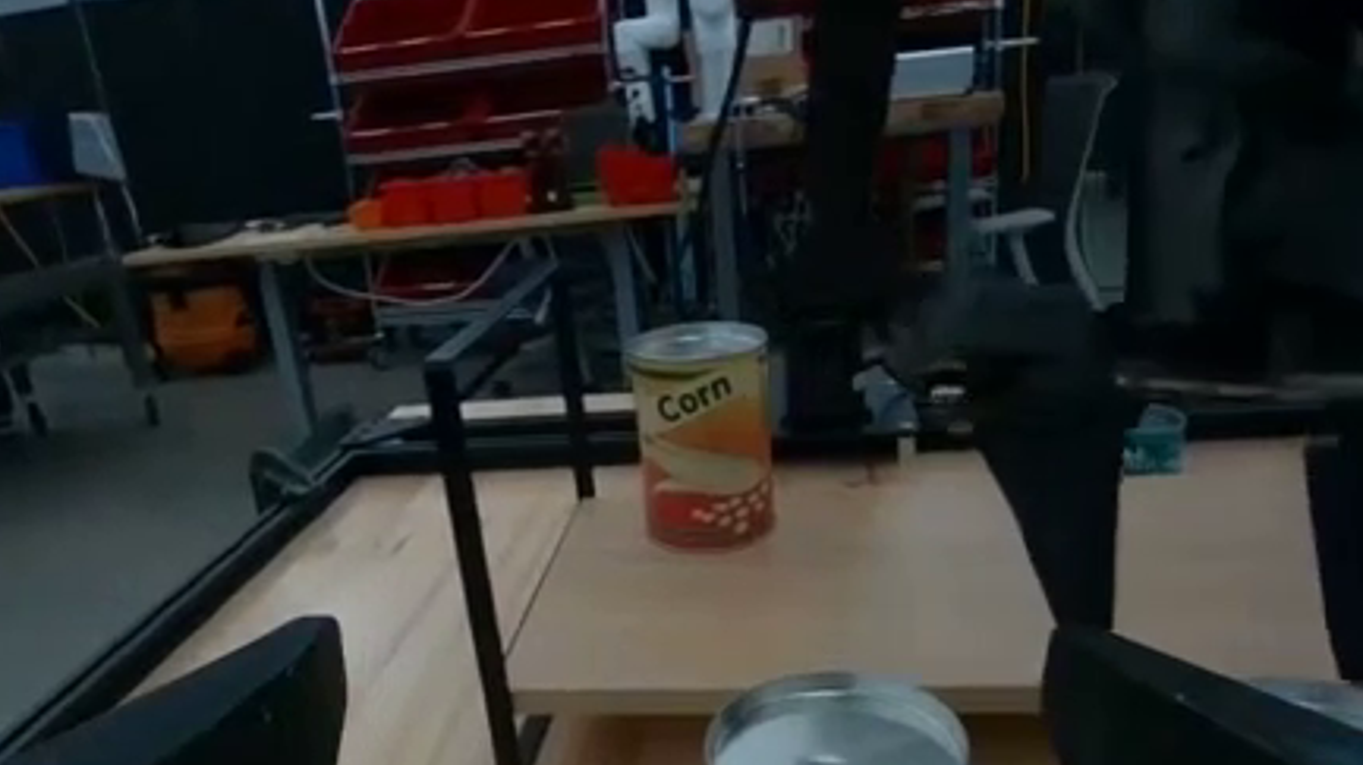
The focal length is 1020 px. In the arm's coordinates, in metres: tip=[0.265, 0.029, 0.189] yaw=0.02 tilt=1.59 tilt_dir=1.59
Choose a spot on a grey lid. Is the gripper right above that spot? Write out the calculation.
Grey lid: at (832, 747)
Going straight down, the gripper lands: below the picture
Error right in the picture ≈ 0.034 m
Error up in the picture ≈ 0.136 m
Picture right, in the arm's axes = (cos(yaw), sin(yaw)) = (cos(0.02), sin(0.02)) = (1.000, 0.020)
Picture up, in the arm's axes = (-sin(yaw), cos(yaw)) = (-0.020, 1.000)
Move = error right · picture right + error up · picture up = 0.034 · (1.000, 0.020) + 0.136 · (-0.020, 1.000) = (0.031, 0.137) m
Target = tip + move = (0.265, 0.029) + (0.031, 0.137) = (0.296, 0.166) m
Distance to move = √(0.031² + 0.137²) = 0.140 m
Lined up (within 0.02 m)? 0.140 ≥ 0.02, so no
